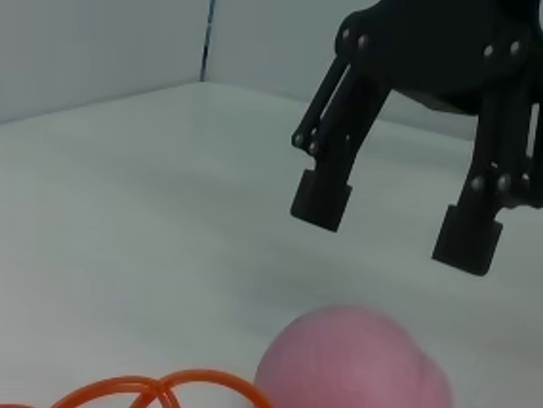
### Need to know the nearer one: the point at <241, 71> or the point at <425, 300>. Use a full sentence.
Of the point at <241, 71> and the point at <425, 300>, the camera is closer to the point at <425, 300>.

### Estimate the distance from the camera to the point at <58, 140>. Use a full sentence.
Seen from the camera, the point at <58, 140> lies at a depth of 66.5 centimetres.

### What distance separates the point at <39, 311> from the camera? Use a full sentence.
Looking through the camera, the point at <39, 311> is about 43.9 centimetres away.

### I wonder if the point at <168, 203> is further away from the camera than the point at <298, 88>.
No

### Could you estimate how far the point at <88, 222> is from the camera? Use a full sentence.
The range from the camera to the point at <88, 222> is 53.9 centimetres.

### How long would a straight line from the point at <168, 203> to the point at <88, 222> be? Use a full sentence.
distance from the point at <168, 203> to the point at <88, 222> is roughly 5.7 centimetres

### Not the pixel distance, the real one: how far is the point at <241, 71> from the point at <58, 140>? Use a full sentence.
The straight-line distance between the point at <241, 71> and the point at <58, 140> is 23.0 centimetres.

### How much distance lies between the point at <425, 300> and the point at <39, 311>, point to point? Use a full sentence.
The Euclidean distance from the point at <425, 300> to the point at <39, 311> measures 16.9 centimetres.

